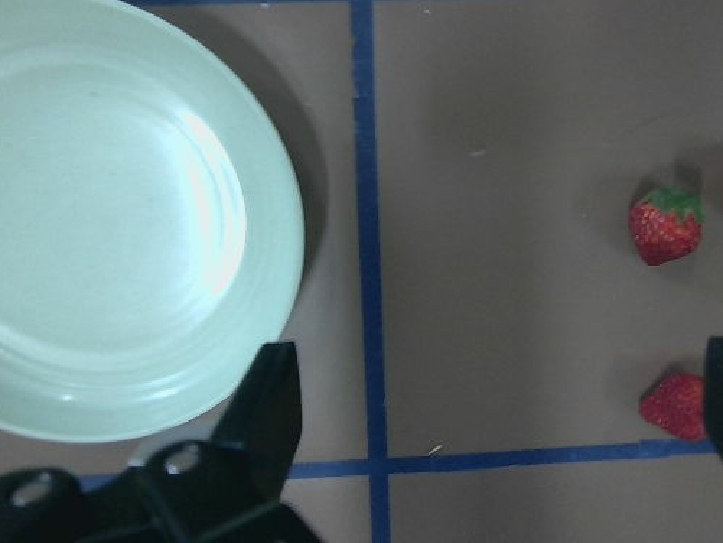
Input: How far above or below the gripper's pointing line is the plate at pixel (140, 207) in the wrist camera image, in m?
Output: up: 0.004
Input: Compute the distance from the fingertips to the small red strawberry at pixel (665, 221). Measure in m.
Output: 0.161
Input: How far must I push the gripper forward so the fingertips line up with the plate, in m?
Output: 0.140
